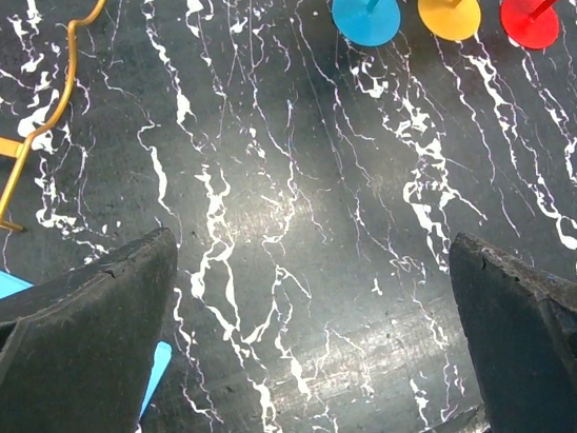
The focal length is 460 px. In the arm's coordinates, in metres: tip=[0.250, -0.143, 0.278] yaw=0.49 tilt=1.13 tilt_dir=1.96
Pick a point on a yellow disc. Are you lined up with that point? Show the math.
Yellow disc: at (450, 21)
Going straight down, the gripper lands at: (255, 277)
Gap right in the picture: about 0.203 m
Gap up in the picture: about 0.278 m
Picture right, in the arm's axes = (cos(yaw), sin(yaw)) = (cos(0.49), sin(0.49)) = (0.882, 0.471)
Picture up, in the arm's axes = (-sin(yaw), cos(yaw)) = (-0.471, 0.882)
Move = gap right * picture right + gap up * picture up = 0.203 * (0.882, 0.471) + 0.278 * (-0.471, 0.882) = (0.048, 0.341) m
Goal = tip + move = (0.250, -0.143) + (0.048, 0.341) = (0.298, 0.198) m
Distance to move = sqrt(0.048^2 + 0.341^2) = 0.344 m
Lined up (within 0.02 m)? 0.344 >= 0.02, so no
